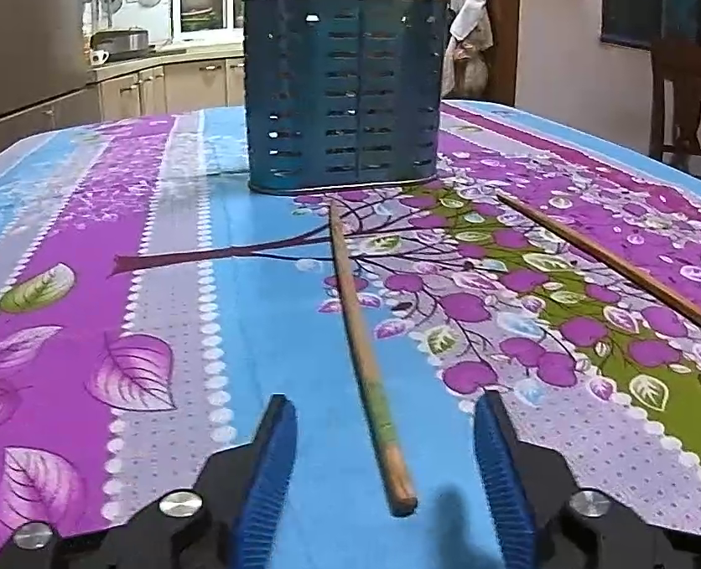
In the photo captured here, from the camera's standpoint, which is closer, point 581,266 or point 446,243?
point 581,266

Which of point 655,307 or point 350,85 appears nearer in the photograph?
point 655,307

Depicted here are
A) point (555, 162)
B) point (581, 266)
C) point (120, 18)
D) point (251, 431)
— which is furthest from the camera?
point (120, 18)

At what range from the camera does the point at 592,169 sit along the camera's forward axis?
0.437 m

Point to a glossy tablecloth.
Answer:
(66,235)

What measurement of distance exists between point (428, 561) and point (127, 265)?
0.215 m

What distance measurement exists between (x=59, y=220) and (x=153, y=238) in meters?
0.096

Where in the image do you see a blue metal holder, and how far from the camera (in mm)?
(343, 93), 332 mm

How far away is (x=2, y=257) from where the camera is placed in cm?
26.9

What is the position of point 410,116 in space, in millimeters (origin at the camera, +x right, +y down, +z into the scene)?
(42, -119, 352)

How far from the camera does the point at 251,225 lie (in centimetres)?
30.3

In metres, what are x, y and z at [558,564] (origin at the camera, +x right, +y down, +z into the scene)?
(0.030, 0.041, 0.063)

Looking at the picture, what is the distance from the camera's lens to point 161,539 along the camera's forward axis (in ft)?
0.219

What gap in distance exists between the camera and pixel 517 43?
1.456m

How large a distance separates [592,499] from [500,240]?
8.88 inches

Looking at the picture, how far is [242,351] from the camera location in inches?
7.52

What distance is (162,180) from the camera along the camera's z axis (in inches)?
15.47

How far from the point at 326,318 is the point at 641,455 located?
131mm

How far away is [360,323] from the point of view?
7.86 inches
